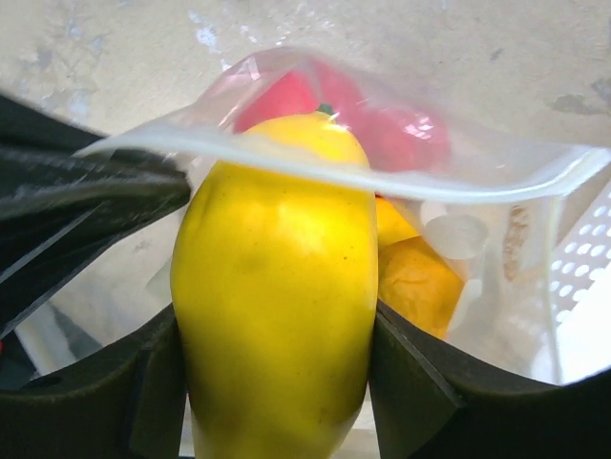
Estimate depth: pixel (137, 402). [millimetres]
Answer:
Pixel (137, 402) sits about 79 mm away.
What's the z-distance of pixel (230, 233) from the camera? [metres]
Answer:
It's 0.105 m away.
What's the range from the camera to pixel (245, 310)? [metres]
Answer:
Its depth is about 0.103 m.
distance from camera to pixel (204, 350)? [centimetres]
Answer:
Its depth is about 10.9 cm.
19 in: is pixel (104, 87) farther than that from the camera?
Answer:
no
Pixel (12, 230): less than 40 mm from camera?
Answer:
no
